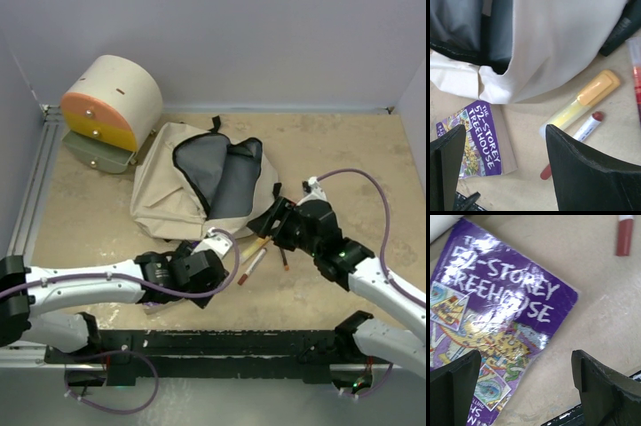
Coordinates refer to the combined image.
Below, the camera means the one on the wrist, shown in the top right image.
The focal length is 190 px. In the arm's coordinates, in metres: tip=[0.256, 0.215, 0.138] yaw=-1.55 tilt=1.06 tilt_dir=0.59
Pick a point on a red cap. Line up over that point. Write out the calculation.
Red cap: pixel (598, 116)
Where the gripper would land: (571, 116)
Gap right in the image ≈ 0.029 m
Gap up in the image ≈ 0.002 m
Image right, in the arm's axes = (cos(yaw), sin(yaw)) = (cos(-1.55), sin(-1.55)) = (0.021, -1.000)
Image up, in the arm's axes = (-sin(yaw), cos(yaw)) = (1.000, 0.021)
Move = gap right × image right + gap up × image up = 0.029 × (0.021, -1.000) + 0.002 × (1.000, 0.021) = (0.003, -0.029) m
Target = tip + move = (0.256, 0.215) + (0.003, -0.029) = (0.259, 0.186) m
Distance to move = √(0.003² + (-0.029)²) = 0.029 m
Lined up to begin with (within 0.02 m)? 0.029 ≥ 0.02, so no
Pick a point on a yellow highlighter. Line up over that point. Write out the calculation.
Yellow highlighter: pixel (585, 98)
Where the gripper would land: (571, 116)
Gap right in the image ≈ 0.016 m
Gap up in the image ≈ 0.022 m
Image right, in the arm's axes = (cos(yaw), sin(yaw)) = (cos(-1.55), sin(-1.55)) = (0.021, -1.000)
Image up, in the arm's axes = (-sin(yaw), cos(yaw)) = (1.000, 0.021)
Move = gap right × image right + gap up × image up = 0.016 × (0.021, -1.000) + 0.022 × (1.000, 0.021) = (0.022, -0.016) m
Target = tip + move = (0.256, 0.215) + (0.022, -0.016) = (0.278, 0.199) m
Distance to move = √(0.022² + (-0.016)²) = 0.027 m
Lined up to begin with (within 0.02 m)? 0.027 ≥ 0.02, so no
